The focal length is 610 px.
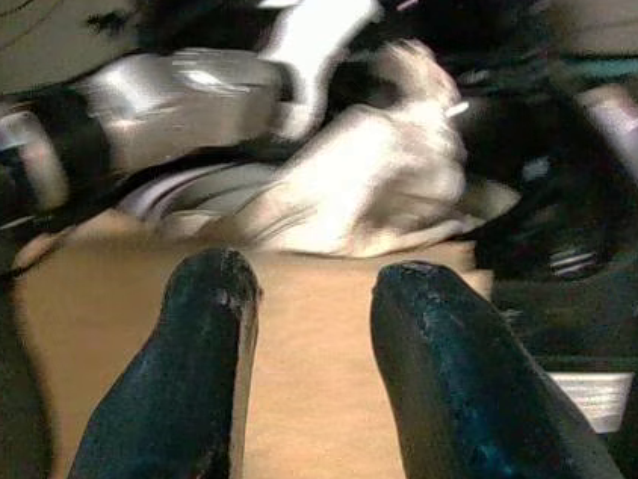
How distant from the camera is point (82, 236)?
16.79 inches

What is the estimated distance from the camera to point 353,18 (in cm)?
44.9

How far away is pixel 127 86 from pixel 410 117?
0.701 ft

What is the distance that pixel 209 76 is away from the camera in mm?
379

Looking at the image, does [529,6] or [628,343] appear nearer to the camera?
[628,343]

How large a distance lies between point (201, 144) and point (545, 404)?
0.349m

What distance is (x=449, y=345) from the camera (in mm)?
74

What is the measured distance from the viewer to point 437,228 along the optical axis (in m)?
0.484

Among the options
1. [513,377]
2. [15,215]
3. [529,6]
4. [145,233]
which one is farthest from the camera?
[529,6]

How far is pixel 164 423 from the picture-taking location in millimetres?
60

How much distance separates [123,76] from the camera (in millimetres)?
346

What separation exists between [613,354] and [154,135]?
313 mm

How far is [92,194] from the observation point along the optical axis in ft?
1.107

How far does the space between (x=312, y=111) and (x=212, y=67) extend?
0.290 ft

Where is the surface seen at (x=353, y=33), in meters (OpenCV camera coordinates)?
(0.025, -0.154, 0.456)

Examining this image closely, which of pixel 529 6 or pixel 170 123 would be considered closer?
pixel 170 123

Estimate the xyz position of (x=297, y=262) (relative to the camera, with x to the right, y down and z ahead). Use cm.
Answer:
(-1.6, 1.5, 41.9)

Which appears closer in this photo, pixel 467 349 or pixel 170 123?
pixel 467 349

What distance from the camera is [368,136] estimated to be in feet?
1.452

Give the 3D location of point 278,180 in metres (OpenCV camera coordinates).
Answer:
(-0.030, -0.044, 0.454)

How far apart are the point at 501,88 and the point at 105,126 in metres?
0.496

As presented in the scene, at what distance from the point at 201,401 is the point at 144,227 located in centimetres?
39.2

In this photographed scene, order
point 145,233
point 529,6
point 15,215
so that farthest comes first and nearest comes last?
point 529,6
point 145,233
point 15,215
